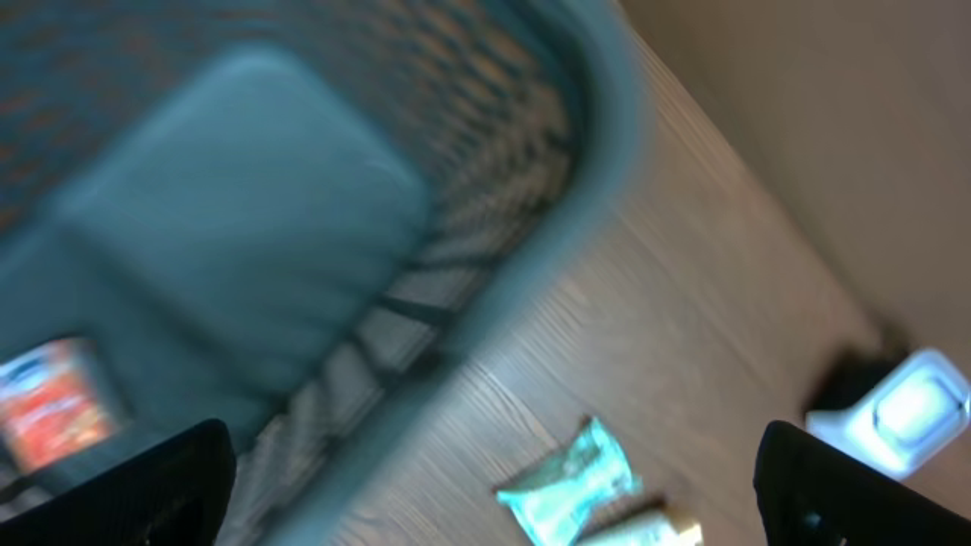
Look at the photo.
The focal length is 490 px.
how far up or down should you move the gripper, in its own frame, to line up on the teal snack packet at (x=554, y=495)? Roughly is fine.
Down 12 in
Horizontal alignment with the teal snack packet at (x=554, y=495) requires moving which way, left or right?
Right
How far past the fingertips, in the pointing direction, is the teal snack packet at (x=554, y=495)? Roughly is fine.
10 in
